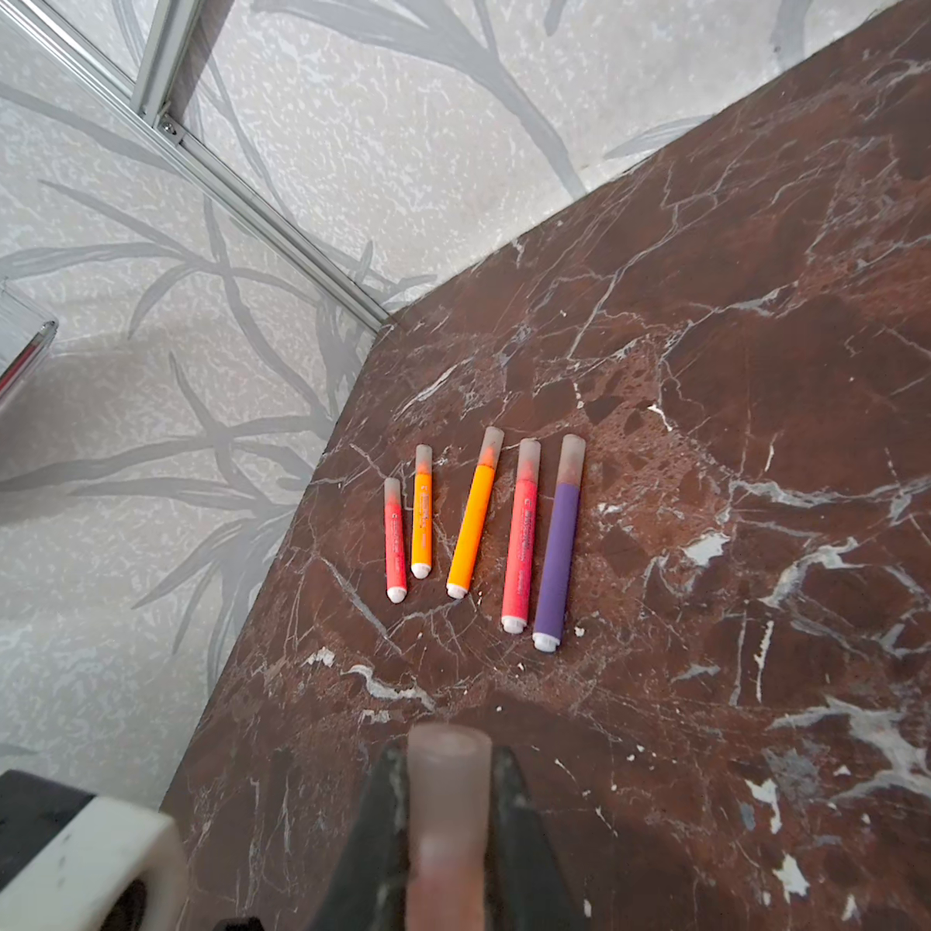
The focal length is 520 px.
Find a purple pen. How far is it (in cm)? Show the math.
Location: (569, 467)
Edges: (545, 652), (573, 434)
Size in the image = sqrt((573 - 545)^2 + (652 - 434)^2) = 220 px
True size ≈ 13.4 cm
Distance = focal length * true size / size in the image = 520 * 13.4 / 220 = 31.7 cm
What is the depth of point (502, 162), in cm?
58.0
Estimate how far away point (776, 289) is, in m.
0.304
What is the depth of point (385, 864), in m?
0.066
